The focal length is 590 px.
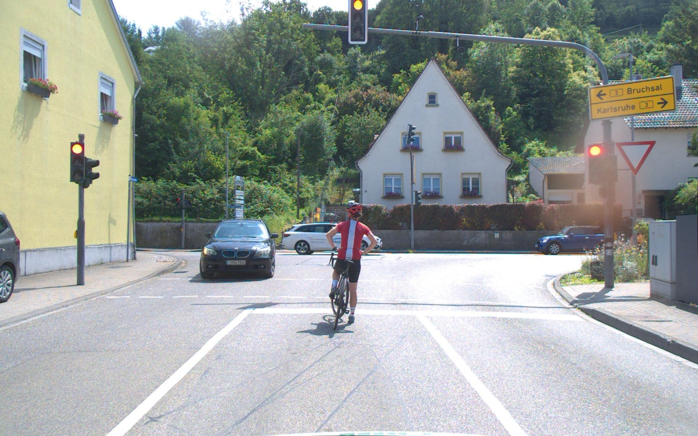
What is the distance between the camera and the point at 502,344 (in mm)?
7152

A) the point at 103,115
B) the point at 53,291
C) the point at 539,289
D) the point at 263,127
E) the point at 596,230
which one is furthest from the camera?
the point at 263,127

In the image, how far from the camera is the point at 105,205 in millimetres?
18704

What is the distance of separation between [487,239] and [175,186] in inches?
779

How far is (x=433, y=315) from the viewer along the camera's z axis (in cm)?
924

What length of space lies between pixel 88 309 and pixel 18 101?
22.7ft

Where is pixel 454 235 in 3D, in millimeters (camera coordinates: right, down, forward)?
(5685, 1138, 33393)

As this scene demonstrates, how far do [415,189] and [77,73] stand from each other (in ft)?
82.3

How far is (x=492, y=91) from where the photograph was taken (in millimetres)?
77012

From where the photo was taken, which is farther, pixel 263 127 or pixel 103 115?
pixel 263 127

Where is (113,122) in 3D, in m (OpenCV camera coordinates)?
(-7.75, -2.81, 18.89)

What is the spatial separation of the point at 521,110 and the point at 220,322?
7229 cm

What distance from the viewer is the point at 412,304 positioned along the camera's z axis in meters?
10.4

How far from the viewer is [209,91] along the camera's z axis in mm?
67082

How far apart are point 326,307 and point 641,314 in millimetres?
4939

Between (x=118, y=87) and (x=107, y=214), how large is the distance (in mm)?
4148

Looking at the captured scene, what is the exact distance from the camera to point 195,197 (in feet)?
122

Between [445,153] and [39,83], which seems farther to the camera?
[445,153]

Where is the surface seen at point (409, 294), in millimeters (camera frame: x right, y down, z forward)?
(1081, 1523, 11679)

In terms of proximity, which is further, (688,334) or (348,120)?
(348,120)

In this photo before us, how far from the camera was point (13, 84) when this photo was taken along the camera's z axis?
14081 millimetres

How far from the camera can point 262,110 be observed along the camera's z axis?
233 ft

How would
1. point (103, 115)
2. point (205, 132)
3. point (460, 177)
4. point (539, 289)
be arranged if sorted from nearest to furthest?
point (539, 289) < point (103, 115) < point (460, 177) < point (205, 132)
